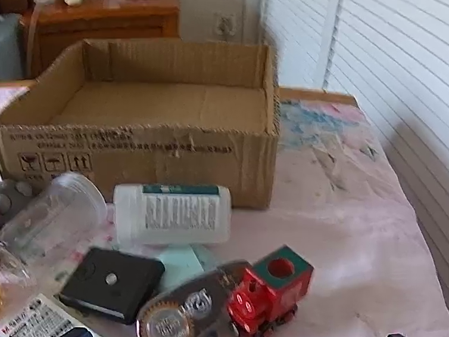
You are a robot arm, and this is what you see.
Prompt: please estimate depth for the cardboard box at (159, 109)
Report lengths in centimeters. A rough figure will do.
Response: 50 cm

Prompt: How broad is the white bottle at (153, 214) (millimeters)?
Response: 42 mm

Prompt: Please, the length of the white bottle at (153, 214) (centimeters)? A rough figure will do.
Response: 8 cm

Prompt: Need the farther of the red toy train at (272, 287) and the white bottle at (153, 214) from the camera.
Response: the white bottle

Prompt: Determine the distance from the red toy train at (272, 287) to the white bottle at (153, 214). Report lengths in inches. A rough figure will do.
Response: 4 in

